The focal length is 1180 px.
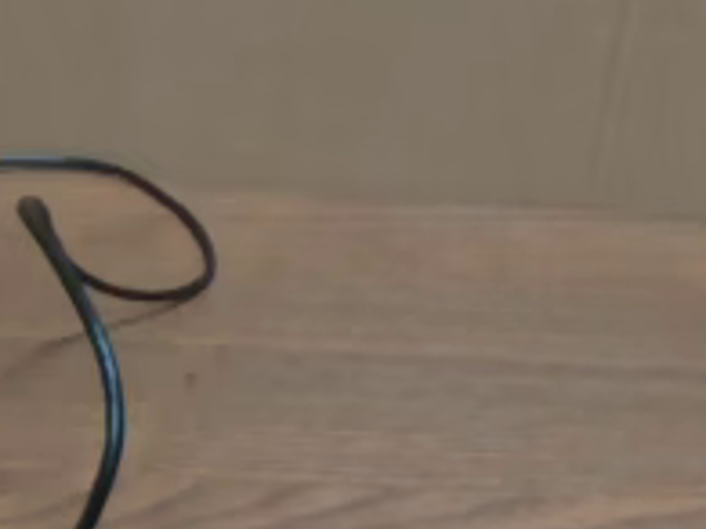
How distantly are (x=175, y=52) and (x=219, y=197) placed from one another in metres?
0.073

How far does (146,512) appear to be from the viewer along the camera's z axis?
1.251 feet

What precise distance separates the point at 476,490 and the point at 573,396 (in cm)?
8.1

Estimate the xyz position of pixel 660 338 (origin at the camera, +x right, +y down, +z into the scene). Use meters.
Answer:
(0.138, 0.033, 0.513)

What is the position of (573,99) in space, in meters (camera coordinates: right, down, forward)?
(0.116, -0.084, 0.613)

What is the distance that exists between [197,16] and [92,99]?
0.068 m

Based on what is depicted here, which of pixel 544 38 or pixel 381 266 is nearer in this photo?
pixel 381 266

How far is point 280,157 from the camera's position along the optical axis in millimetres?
623

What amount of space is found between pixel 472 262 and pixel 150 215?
0.155 meters

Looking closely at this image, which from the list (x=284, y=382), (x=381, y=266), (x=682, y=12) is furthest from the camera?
(x=682, y=12)

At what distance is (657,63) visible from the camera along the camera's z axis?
605 mm

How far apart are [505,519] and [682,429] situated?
0.099m

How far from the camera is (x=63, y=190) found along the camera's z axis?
595mm

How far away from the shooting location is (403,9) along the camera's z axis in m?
0.594

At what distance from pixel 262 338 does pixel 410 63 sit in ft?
0.617

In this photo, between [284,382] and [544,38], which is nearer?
[284,382]

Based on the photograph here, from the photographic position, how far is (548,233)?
1.967ft

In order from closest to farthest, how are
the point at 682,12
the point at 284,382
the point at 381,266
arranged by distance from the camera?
the point at 284,382, the point at 381,266, the point at 682,12

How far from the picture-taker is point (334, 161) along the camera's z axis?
0.624 m

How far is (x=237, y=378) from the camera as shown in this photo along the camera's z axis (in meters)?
0.457

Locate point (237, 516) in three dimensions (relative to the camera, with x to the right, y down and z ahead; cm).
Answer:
(-3.7, 8.2, 38.2)

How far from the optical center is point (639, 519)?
1.297ft
